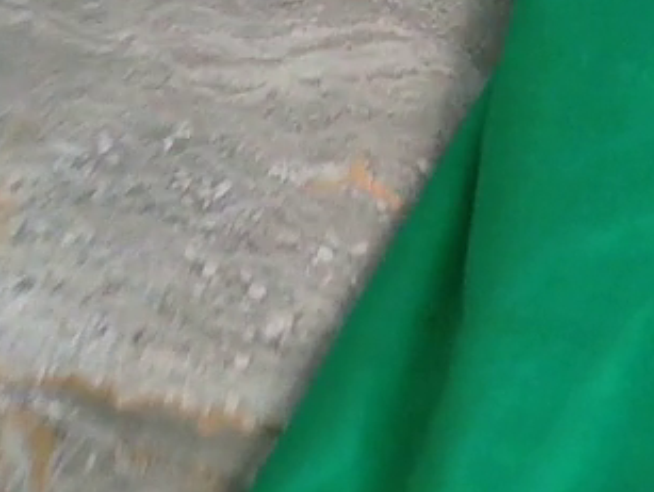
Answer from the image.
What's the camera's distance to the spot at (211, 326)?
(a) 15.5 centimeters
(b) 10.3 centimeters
a
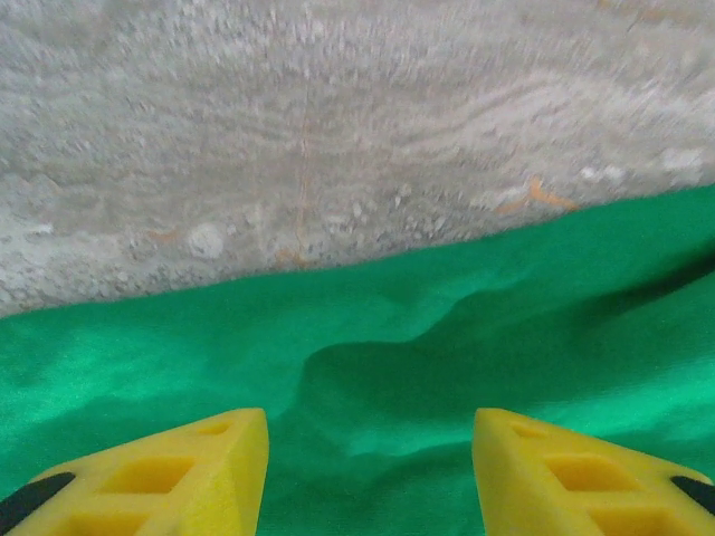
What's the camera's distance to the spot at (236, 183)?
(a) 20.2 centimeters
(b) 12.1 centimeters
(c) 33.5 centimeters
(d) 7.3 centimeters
b
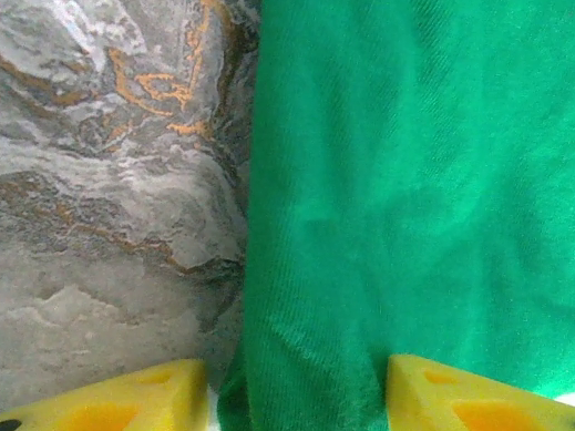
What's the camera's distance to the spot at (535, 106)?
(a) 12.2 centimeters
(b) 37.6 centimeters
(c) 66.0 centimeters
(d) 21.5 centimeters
a
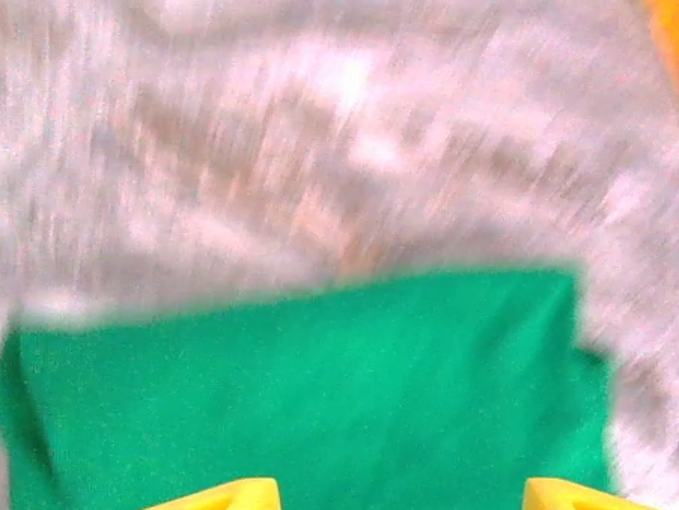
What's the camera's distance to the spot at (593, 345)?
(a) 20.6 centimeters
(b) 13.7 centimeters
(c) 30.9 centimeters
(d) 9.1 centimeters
c
